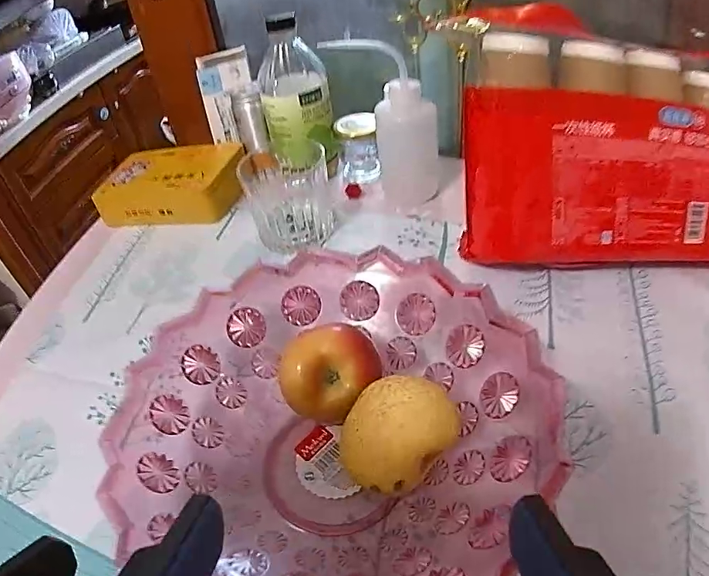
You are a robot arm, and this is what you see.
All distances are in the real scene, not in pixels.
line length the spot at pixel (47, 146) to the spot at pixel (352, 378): 134.3 centimeters
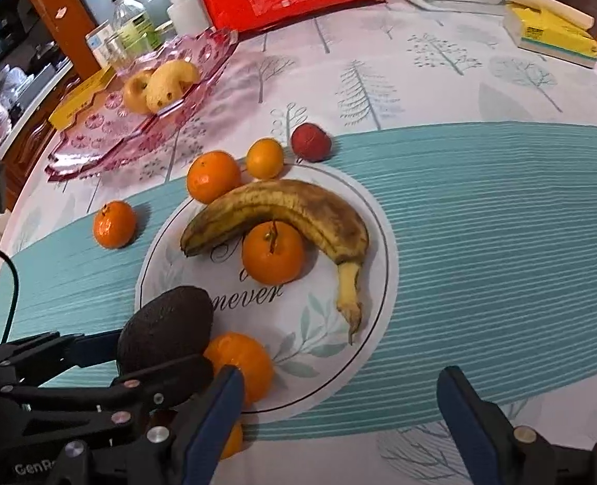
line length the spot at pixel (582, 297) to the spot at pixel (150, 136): 36.8 centimeters
